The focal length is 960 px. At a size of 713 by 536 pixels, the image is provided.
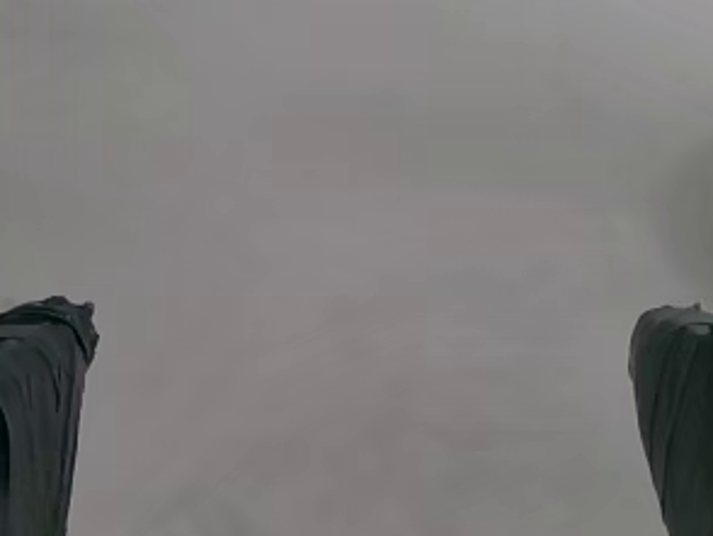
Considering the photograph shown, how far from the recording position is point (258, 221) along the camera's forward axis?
9.07 inches

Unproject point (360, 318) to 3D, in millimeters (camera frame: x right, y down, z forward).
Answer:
(0, 11, 211)

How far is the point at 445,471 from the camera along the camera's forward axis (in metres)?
0.182

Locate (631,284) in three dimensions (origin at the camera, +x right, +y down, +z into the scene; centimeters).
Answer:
(6.5, 0.4, 23.4)

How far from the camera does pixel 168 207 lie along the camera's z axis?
0.755 feet

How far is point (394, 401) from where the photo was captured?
19.5cm

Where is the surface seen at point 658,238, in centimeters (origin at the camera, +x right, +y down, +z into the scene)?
(7.5, -0.7, 24.8)

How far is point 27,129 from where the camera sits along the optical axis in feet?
0.806

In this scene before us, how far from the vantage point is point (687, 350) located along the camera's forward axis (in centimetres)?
9.2

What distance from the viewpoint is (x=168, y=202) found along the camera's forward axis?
0.760 ft

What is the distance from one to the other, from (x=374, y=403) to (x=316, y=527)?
31 millimetres

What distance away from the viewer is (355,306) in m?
0.213

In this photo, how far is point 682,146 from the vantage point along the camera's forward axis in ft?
0.913
